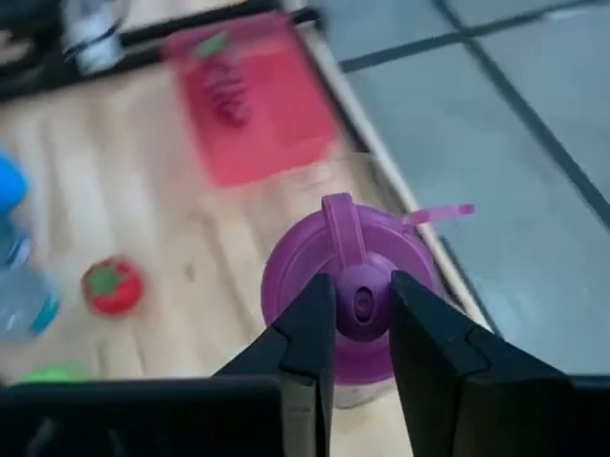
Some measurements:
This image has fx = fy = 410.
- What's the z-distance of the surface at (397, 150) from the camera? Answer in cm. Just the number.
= 164
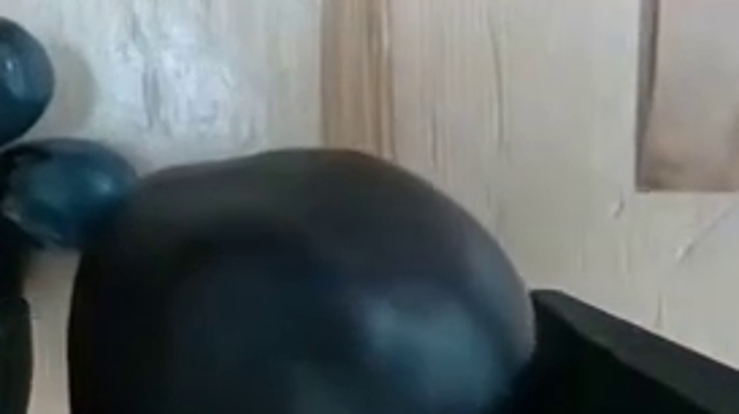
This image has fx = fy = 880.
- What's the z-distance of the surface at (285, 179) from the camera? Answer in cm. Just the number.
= 9
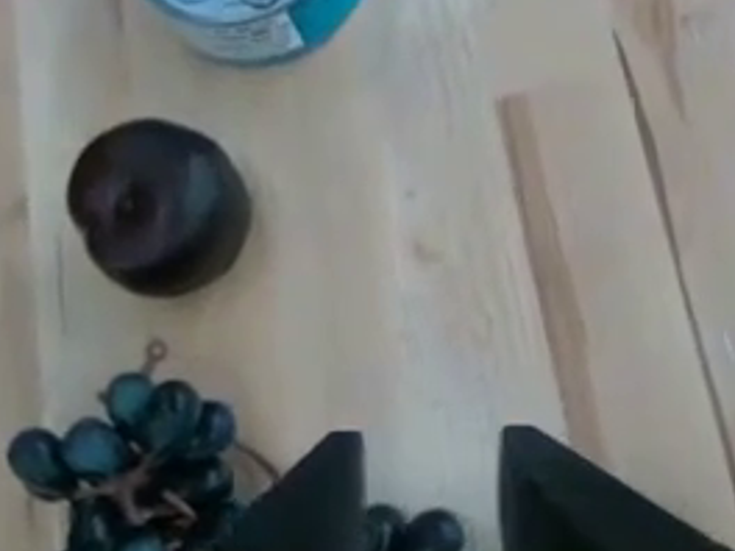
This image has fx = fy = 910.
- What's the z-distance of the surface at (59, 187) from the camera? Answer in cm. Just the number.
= 34
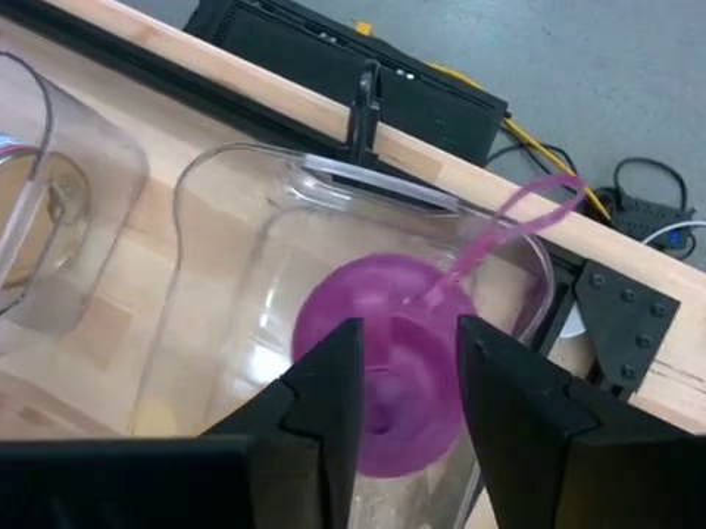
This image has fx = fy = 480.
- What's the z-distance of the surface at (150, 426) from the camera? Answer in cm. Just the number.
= 32
